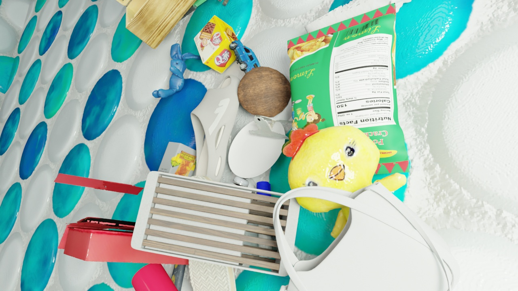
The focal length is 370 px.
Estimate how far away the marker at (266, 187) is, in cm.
67.0
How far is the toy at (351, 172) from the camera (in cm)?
52.3
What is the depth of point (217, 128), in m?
0.753
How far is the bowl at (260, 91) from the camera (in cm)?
74.0
